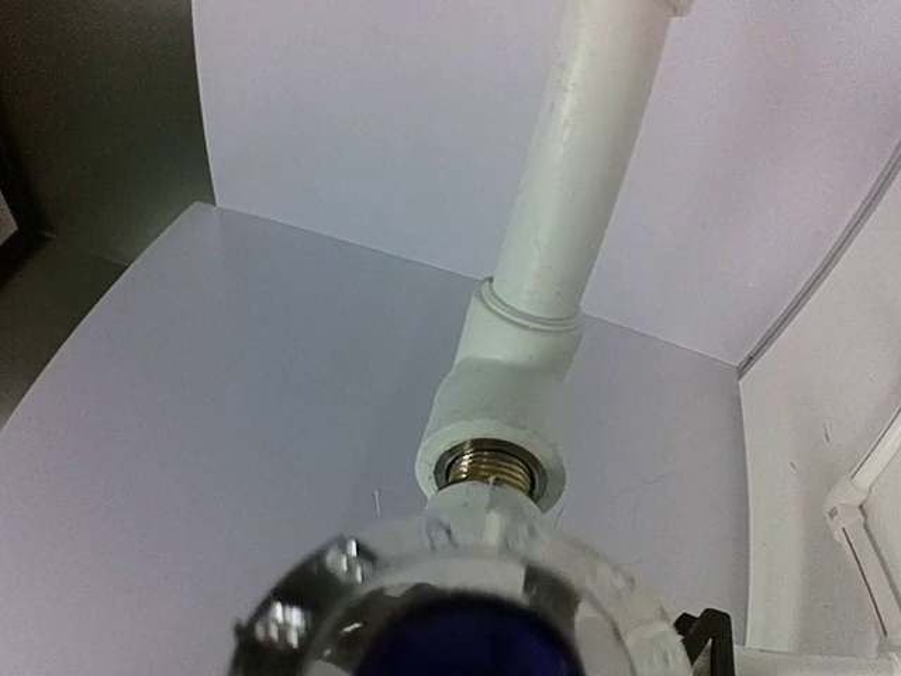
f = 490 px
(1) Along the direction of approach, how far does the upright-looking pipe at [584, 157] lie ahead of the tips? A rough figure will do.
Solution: For the fingertips to be even with the upright-looking pipe at [584, 157], the arm must advance 65 mm.
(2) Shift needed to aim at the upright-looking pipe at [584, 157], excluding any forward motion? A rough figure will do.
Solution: In the wrist camera view, aligning the jaws with the upright-looking pipe at [584, 157] takes a move of 36 mm right and 78 mm up.
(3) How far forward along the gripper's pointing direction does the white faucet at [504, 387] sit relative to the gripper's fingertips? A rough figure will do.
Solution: Along the tool axis, the white faucet at [504, 387] sits beyond the tool tip by 48 mm.
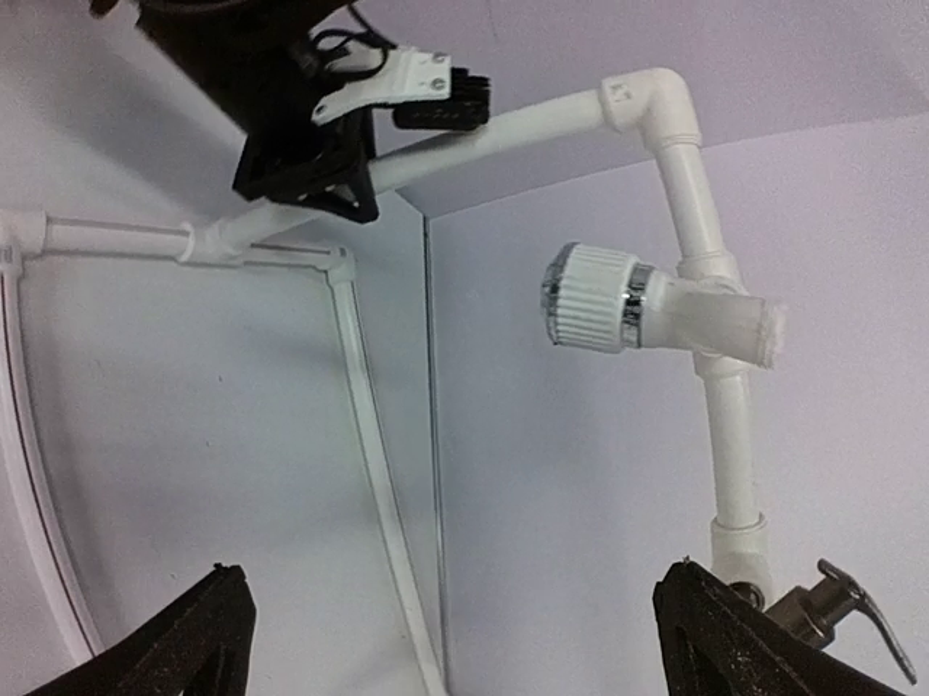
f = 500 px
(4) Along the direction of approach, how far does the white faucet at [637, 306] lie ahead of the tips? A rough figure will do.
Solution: For the fingertips to be even with the white faucet at [637, 306], the arm must advance 84 mm.
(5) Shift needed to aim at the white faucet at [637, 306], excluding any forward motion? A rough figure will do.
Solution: In the wrist camera view, aligning the jaws with the white faucet at [637, 306] takes a move of 58 mm right and 31 mm up.
